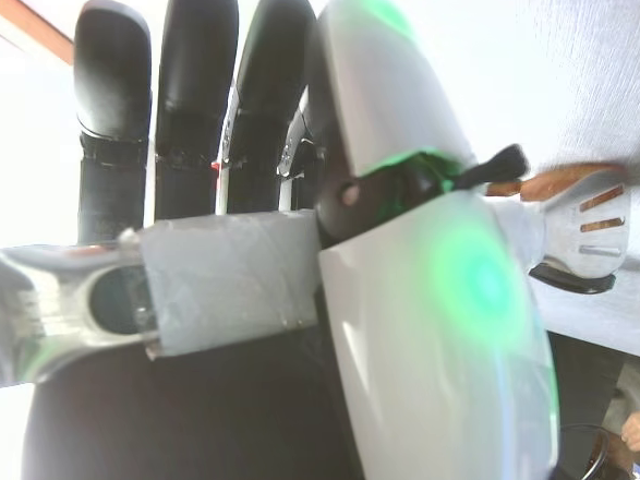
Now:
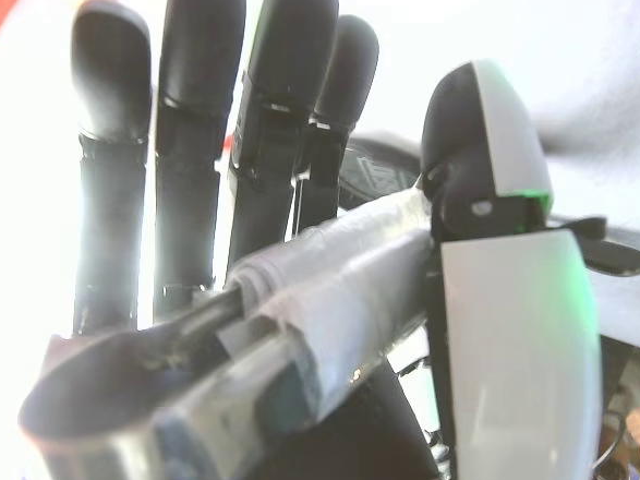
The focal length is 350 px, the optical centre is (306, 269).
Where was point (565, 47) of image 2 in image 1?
[488, 89]
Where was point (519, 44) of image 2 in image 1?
[446, 87]
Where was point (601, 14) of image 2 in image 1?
[514, 60]
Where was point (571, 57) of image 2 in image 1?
[497, 97]
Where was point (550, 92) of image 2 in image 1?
[484, 128]
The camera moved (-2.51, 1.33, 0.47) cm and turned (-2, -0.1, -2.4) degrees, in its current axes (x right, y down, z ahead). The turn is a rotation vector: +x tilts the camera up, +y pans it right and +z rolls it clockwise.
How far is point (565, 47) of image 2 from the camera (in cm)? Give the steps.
Same point in image 1: (488, 89)
Lens distortion: too large to triangulate
Depth by eye ≈ 13.0 cm
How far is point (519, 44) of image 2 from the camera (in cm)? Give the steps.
Same point in image 1: (446, 87)
Lens distortion: too large to triangulate
Depth by eye ≈ 13.7 cm
